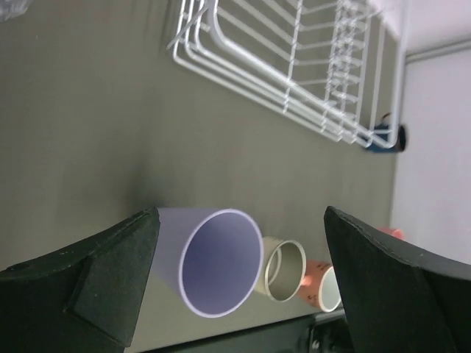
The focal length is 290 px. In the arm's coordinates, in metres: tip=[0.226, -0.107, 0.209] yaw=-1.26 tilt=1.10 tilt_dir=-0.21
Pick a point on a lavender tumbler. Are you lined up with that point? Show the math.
Lavender tumbler: pixel (220, 261)
Spot straight below the gripper: (110, 199)
Error right in the image ~ 0.082 m
Error up in the image ~ -0.063 m
Image right, in the arm's axes = (cos(yaw), sin(yaw)) = (cos(-1.26), sin(-1.26)) = (0.306, -0.952)
Image up, in the arm's axes = (-sin(yaw), cos(yaw)) = (0.952, 0.306)
Move = error right * image right + error up * image up = 0.082 * (0.306, -0.952) + (-0.063) * (0.952, 0.306) = (-0.035, -0.097) m
New position = tip + move = (0.226, -0.107) + (-0.035, -0.097) = (0.191, -0.204) m
Length of the move = sqrt((-0.035)**2 + (-0.097)**2) = 0.103 m
Lined up (within 0.02 m)? 0.103 >= 0.02, so no
